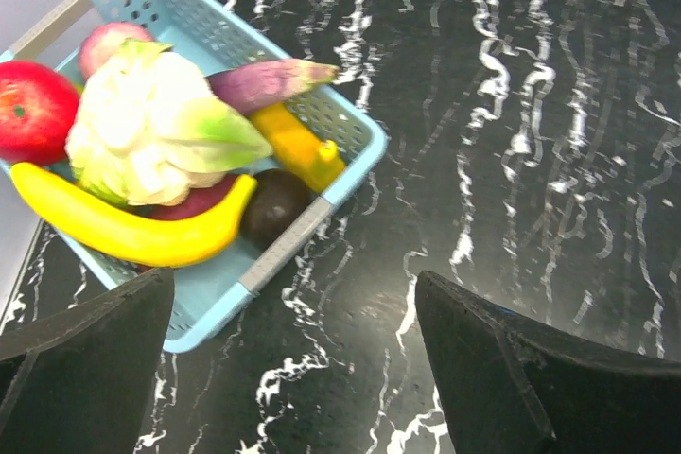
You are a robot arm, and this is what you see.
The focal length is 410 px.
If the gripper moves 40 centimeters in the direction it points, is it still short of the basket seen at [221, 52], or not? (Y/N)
N
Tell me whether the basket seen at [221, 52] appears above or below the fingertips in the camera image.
In the camera image, the basket seen at [221, 52] is above the fingertips.
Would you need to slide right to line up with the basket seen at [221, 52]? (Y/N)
N
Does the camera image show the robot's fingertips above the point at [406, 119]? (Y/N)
N.
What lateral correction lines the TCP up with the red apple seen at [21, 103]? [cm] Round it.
The horizontal offset in the image from the tool tip to the red apple seen at [21, 103] is 19 centimeters to the left.
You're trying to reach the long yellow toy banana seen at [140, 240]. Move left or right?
From the hand's current position, the long yellow toy banana seen at [140, 240] is to the left.
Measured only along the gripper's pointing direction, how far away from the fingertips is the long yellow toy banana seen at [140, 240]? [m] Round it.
In the gripper's forward direction, the gap from the tips to the long yellow toy banana seen at [140, 240] measures 0.09 meters.
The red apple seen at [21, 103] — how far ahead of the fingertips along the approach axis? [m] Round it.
Measured along the approach axis, the fingertips are short of the red apple seen at [21, 103] by 0.16 meters.
